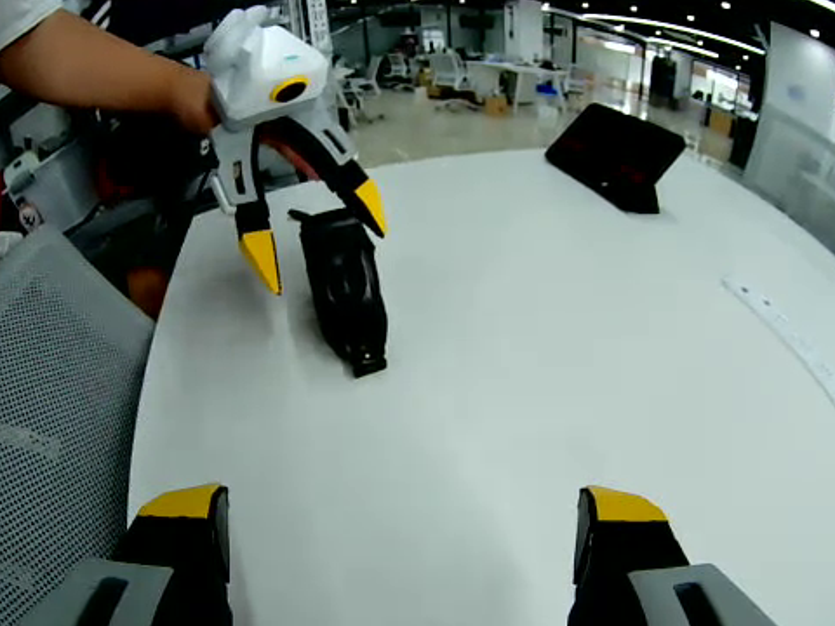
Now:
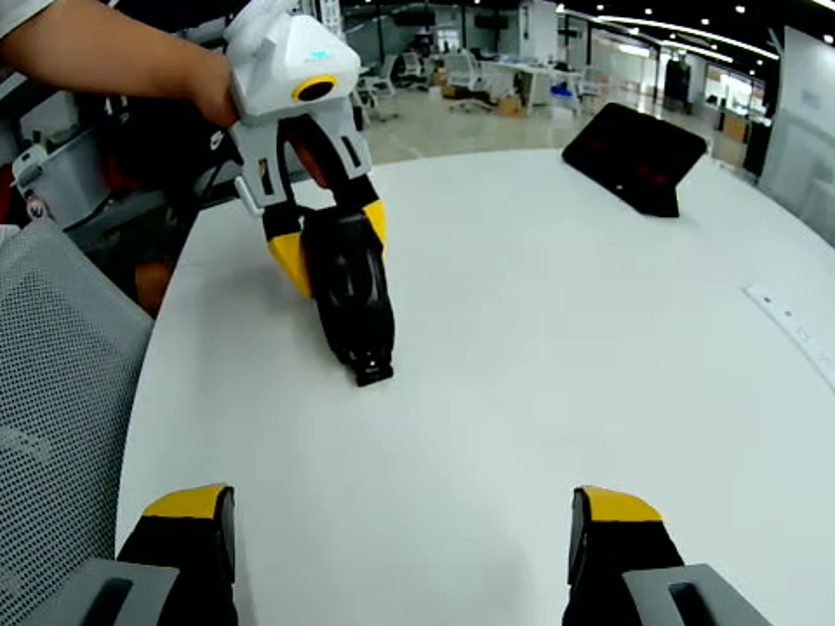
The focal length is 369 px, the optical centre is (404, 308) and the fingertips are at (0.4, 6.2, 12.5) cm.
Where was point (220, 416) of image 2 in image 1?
[218, 415]
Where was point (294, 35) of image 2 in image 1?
[268, 44]
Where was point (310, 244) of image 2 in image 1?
[309, 246]
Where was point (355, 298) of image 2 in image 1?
[351, 295]
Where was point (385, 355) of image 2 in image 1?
[379, 348]
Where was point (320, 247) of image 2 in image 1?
[318, 249]
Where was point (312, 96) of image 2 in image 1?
[287, 98]
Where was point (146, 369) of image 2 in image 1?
[150, 369]
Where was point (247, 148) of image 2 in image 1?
[224, 151]
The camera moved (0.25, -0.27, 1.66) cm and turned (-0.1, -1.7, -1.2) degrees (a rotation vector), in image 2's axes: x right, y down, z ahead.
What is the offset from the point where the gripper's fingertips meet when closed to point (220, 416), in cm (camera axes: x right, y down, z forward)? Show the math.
In image 1: (218, 415)
Lens distortion: too large to triangulate
Depth ~ 21.8 cm
Right of the camera ~ -12.4 cm
Down from the camera ~ 7.3 cm
Offset = (right, down, depth) - fingertips = (-12.4, 7.3, 21.8) - (0.4, 6.2, 12.5) = (-12.8, 1.1, 9.3) cm
Between the fingers? no
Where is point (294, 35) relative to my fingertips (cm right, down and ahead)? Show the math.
In image 1: (268, 44)
Lens distortion: too large to triangulate
Depth ~ 17.0 cm
Right of the camera ~ -6.6 cm
Down from the camera ~ -16.4 cm
Offset = (right, down, depth) - fingertips = (-6.6, -16.4, 17.0) - (0.4, 6.2, 12.5) = (-7.0, -22.6, 4.5) cm
Between the fingers? no
